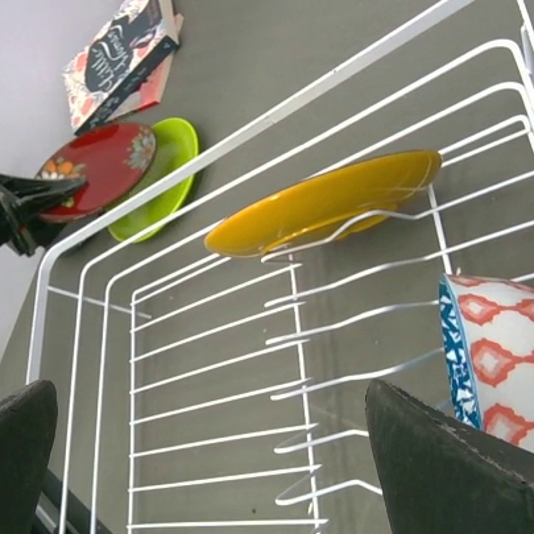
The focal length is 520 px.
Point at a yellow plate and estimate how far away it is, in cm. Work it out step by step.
Pixel: (301, 214)
Opposite edges: (211, 250), (440, 159)
Size in pixels = sqrt((440 - 211)^2 + (250 - 159)^2) = 246 px
True size ≈ 14.0 cm
Depth = focal length * true size / size in pixels = 520 * 14.0 / 246 = 29.6 cm
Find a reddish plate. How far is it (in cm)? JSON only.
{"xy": [114, 154], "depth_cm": 58.1}
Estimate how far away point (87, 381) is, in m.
0.57
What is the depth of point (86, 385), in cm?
57.3
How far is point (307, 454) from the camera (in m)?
0.36
